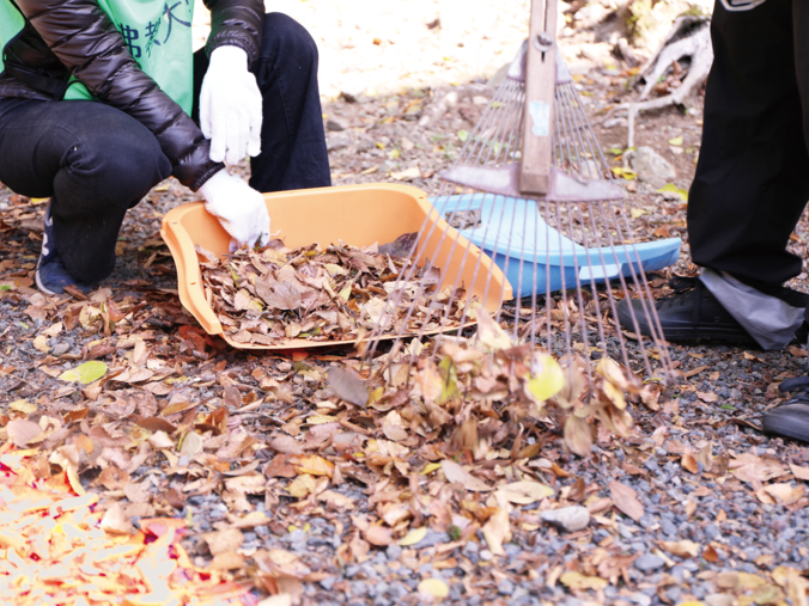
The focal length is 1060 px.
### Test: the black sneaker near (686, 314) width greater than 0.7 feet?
No.

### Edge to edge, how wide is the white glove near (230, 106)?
About 0.3 feet.

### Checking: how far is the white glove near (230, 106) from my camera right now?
About 5.6 feet.

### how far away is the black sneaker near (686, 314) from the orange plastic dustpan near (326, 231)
About 2.1 feet.

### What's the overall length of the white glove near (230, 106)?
About 0.6 feet.

